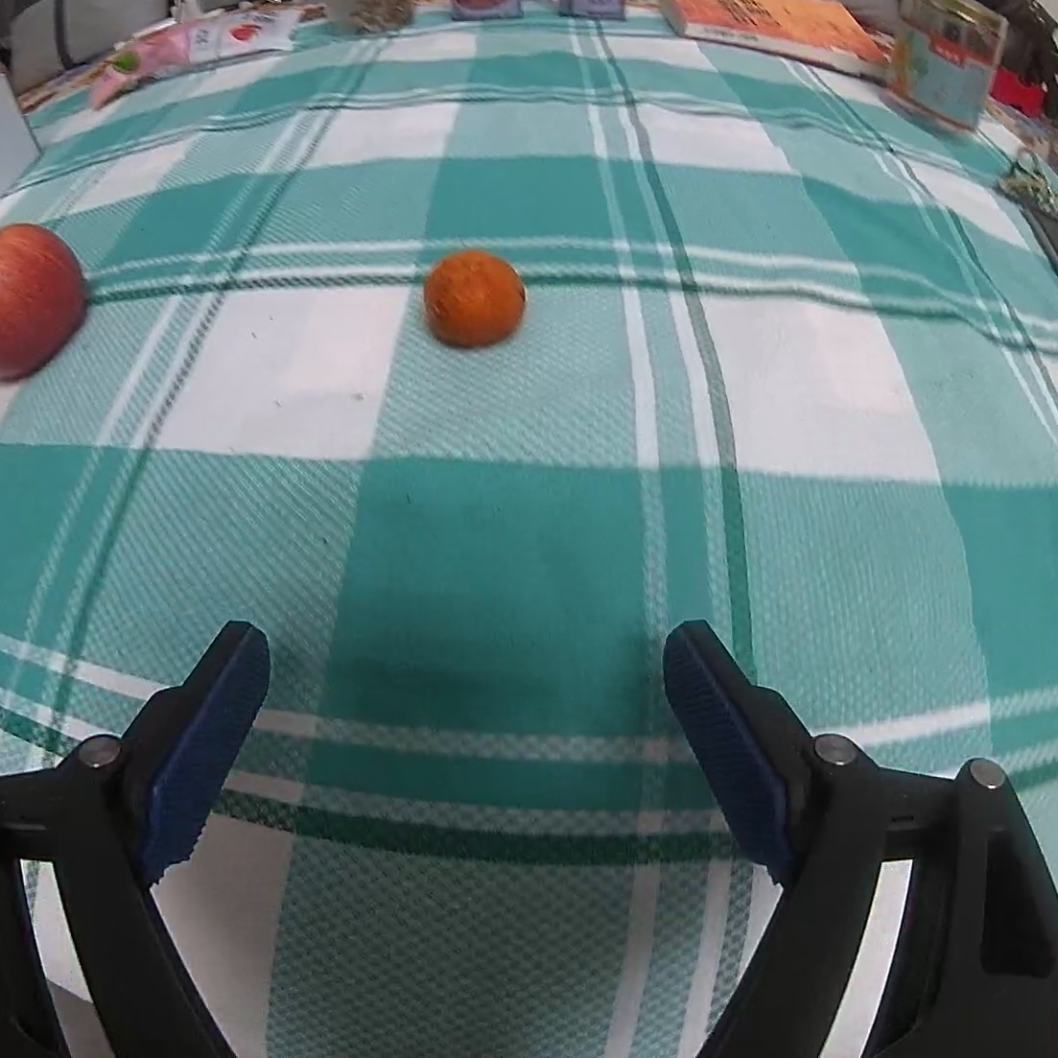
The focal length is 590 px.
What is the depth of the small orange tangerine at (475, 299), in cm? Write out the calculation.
Physical size ≈ 3.2 cm
Opposite edges: (422, 299), (526, 299)
Size in pixels = 526 − 422 = 104 px
Depth = focal length × physical size ÷ size in pixels = 590 × 3.2 ÷ 104 = 18.2 cm
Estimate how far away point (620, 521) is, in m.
0.15
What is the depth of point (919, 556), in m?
0.13
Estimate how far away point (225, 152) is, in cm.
29.6
